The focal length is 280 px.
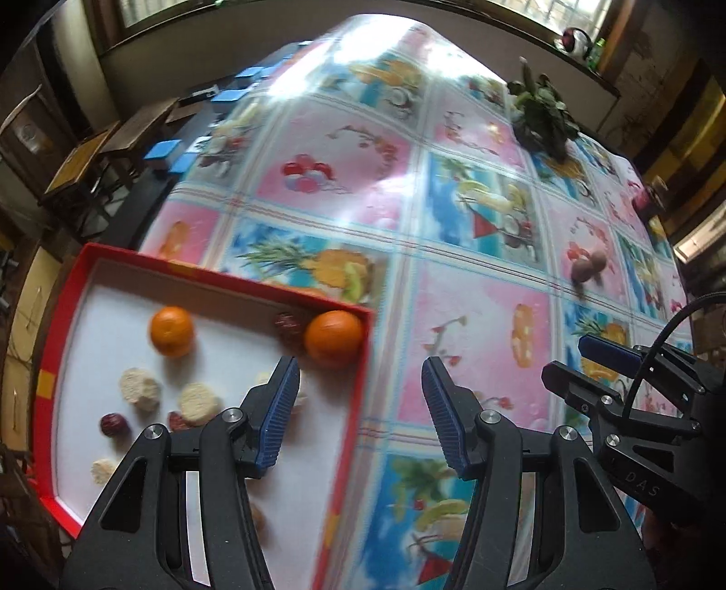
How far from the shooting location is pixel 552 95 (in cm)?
26.7

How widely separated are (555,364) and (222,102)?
15.84 inches

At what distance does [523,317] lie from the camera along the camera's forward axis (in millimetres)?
205

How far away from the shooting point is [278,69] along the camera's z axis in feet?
0.835

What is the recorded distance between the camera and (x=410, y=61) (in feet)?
0.923

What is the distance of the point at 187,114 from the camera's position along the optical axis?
736 mm

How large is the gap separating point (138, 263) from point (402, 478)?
0.248 m

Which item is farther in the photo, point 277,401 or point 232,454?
point 277,401

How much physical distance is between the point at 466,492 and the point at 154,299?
0.890 ft

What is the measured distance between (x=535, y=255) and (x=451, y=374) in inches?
5.85

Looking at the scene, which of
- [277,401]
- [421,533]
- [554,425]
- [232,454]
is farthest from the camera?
[554,425]

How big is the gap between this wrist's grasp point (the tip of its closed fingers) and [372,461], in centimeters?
7.7

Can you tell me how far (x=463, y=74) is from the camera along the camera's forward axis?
32.1 centimetres

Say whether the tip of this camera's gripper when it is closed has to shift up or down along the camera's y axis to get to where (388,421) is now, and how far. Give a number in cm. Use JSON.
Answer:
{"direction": "down", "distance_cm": 4.7}

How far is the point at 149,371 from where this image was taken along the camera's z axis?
154 mm

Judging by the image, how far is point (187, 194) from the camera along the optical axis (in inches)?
8.01

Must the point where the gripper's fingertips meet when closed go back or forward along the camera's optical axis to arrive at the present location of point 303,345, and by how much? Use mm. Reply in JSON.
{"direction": "forward", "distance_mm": 41}

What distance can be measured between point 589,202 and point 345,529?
469 millimetres

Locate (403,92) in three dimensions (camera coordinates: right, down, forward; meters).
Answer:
(0.053, -0.248, 0.271)

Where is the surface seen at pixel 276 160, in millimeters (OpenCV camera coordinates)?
(-75, -123, 224)

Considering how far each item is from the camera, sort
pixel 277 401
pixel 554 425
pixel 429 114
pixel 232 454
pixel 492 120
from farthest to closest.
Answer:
pixel 492 120 > pixel 429 114 > pixel 554 425 > pixel 277 401 > pixel 232 454

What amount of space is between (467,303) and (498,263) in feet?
0.179

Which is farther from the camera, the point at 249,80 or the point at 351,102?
the point at 249,80

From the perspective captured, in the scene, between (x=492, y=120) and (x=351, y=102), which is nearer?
(x=351, y=102)

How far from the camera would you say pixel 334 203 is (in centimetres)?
23.3

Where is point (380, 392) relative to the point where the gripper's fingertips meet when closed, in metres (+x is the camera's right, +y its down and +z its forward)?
(0.014, 0.029, 0.047)

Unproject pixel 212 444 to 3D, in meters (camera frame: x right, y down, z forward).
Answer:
(-0.041, 0.041, 0.062)
